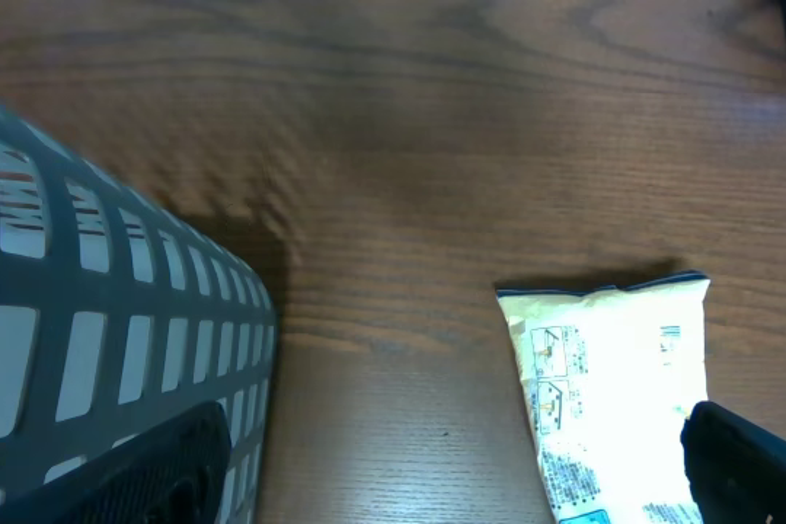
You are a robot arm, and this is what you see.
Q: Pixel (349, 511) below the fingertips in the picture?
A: yes
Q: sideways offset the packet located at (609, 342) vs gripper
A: right: 9.6 cm
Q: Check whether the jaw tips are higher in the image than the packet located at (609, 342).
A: no
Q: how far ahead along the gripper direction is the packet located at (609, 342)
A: 16.6 cm
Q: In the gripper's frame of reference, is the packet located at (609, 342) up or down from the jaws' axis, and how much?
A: down: 9.8 cm
